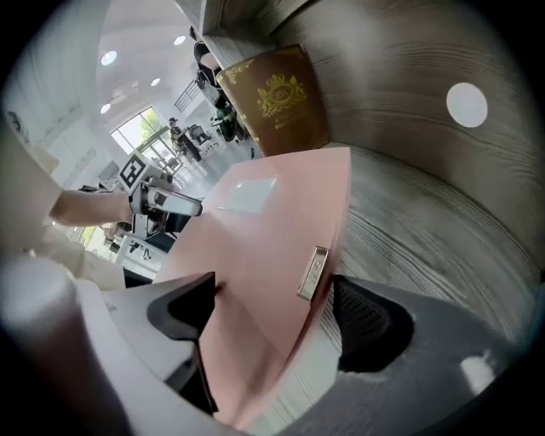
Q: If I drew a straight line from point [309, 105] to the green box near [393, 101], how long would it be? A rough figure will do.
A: I can't see the green box here.
